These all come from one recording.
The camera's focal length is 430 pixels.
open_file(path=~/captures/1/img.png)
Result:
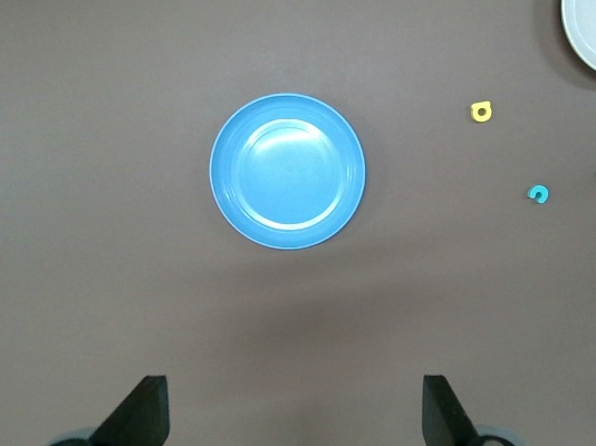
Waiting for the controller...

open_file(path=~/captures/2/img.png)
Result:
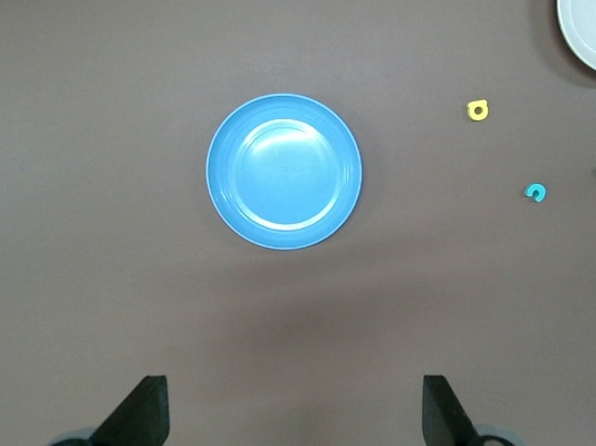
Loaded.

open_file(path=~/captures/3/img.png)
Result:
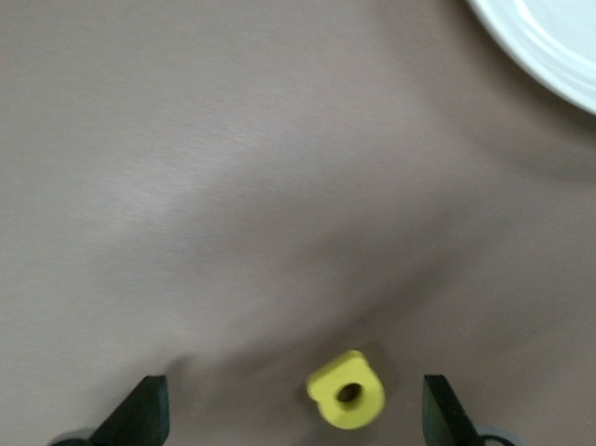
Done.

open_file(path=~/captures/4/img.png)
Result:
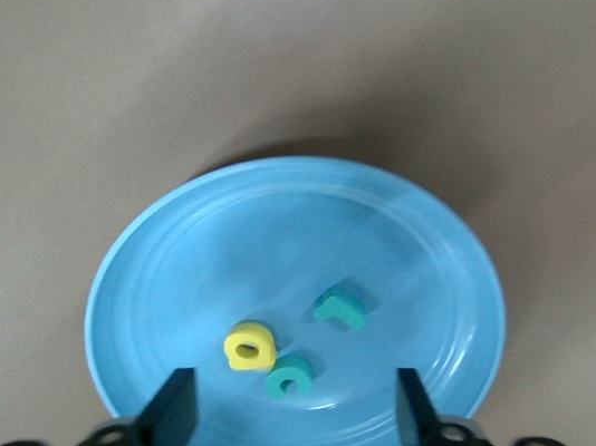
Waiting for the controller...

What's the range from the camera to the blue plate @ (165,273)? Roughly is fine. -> ~20 cm
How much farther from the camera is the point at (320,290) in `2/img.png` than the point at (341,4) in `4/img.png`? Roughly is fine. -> 43 cm
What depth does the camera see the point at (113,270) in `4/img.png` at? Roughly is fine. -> ~19 cm
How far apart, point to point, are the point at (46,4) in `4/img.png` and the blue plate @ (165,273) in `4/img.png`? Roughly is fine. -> ~12 cm
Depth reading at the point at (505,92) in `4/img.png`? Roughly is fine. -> ~19 cm
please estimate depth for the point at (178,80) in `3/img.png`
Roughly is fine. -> ~16 cm
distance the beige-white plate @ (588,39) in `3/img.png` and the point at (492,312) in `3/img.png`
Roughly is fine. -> ~11 cm
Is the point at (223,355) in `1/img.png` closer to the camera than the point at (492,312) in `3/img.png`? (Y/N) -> N
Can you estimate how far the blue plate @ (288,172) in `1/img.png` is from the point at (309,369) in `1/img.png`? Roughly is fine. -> ~28 cm
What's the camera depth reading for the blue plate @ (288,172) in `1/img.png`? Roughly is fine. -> ~57 cm
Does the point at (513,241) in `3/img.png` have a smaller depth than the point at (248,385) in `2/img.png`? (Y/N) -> Y
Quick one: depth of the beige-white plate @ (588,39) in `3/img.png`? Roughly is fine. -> ~16 cm
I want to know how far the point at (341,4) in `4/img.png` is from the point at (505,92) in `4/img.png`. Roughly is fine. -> ~8 cm
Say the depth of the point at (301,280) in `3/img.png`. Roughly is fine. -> ~17 cm
